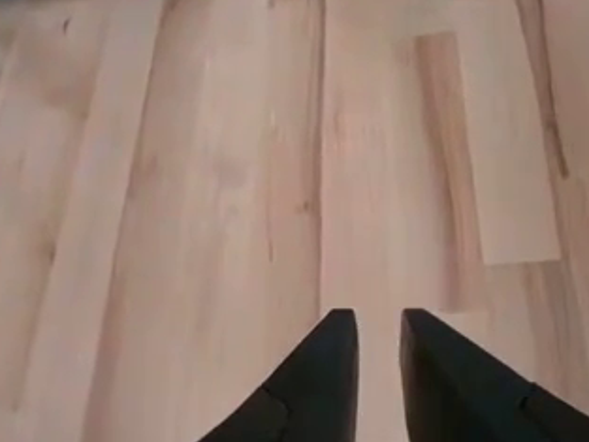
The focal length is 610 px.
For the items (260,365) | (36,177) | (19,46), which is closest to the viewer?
(260,365)

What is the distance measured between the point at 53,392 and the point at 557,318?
0.29 meters

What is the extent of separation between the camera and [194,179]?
0.42 m

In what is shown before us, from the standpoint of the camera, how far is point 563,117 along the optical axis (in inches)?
14.34

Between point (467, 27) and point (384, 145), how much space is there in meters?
0.11

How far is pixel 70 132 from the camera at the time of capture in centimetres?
47.1

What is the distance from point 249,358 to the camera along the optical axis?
1.144 ft

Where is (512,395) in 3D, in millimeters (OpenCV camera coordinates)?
(26, 21, 72)

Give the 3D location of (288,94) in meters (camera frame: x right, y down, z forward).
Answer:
(-0.003, -0.088, 0.430)

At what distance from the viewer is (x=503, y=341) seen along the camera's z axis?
0.31 meters

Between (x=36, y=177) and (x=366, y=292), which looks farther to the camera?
(x=36, y=177)

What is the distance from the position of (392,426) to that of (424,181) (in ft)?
0.48

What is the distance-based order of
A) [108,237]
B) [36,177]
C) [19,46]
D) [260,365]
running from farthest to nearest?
[19,46] > [36,177] > [108,237] > [260,365]

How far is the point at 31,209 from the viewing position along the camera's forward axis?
446mm

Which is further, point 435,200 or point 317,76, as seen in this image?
point 317,76

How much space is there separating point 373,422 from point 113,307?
178 millimetres

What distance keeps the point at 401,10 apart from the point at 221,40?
0.14 metres

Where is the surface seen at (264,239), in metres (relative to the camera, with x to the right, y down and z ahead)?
(-0.018, 0.012, 0.382)

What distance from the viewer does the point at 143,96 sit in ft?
1.53

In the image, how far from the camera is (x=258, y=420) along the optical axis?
6.6 centimetres

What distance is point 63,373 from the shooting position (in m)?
0.38

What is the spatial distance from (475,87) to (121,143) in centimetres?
25.1

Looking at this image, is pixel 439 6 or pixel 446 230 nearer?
pixel 446 230
